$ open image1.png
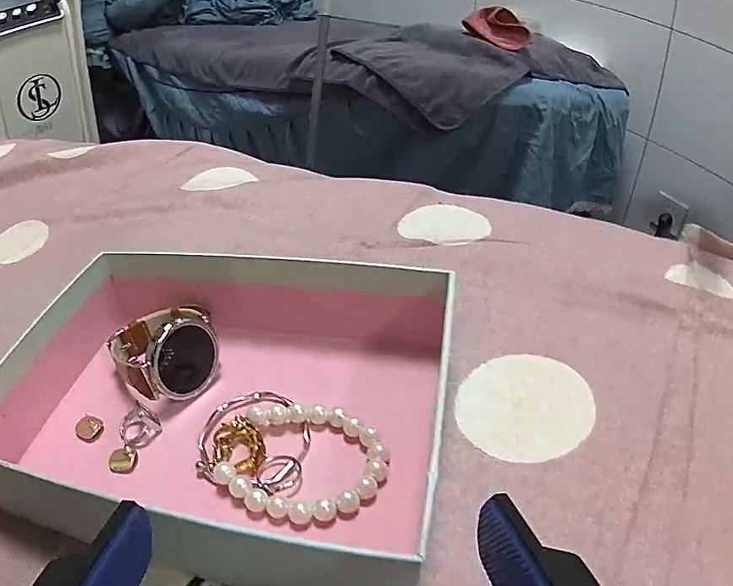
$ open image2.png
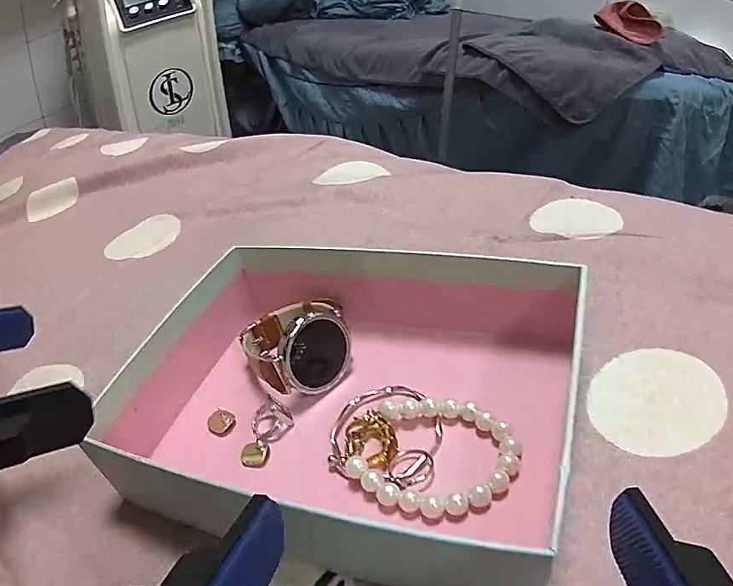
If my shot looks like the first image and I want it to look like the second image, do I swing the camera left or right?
left
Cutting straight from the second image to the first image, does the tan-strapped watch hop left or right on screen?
left
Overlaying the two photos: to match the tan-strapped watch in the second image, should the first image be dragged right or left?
right
